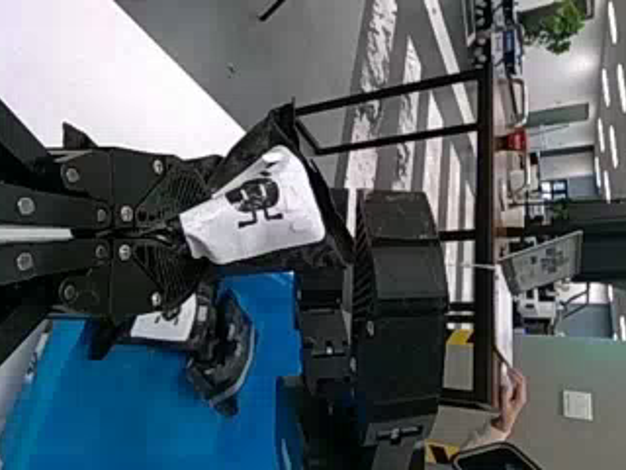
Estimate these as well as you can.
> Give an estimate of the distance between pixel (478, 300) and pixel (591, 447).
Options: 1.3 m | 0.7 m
1.3 m
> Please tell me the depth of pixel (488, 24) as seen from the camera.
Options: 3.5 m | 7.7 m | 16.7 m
7.7 m
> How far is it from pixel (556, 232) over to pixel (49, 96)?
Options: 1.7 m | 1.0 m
1.7 m
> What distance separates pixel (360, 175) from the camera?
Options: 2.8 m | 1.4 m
2.8 m
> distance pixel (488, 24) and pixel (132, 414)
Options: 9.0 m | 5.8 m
9.0 m
